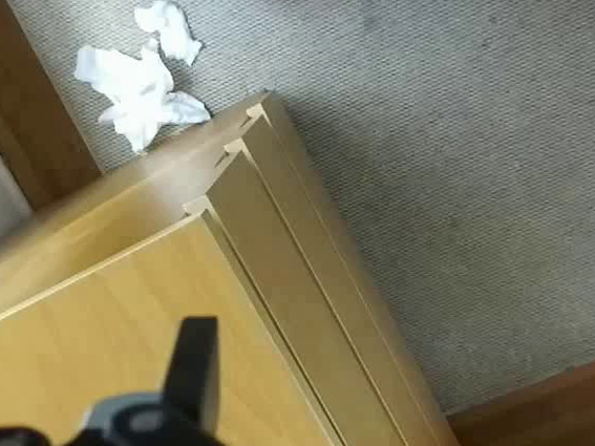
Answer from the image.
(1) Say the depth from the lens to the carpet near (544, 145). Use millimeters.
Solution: approximately 1325 millimeters
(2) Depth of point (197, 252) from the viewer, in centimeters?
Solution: approximately 53.8 centimeters
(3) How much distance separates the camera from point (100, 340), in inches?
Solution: approximately 22.1 inches
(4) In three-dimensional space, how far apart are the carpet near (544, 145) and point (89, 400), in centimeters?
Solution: approximately 98.1 centimeters
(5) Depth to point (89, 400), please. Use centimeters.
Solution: approximately 57.6 centimeters
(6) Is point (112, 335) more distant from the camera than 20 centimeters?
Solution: yep
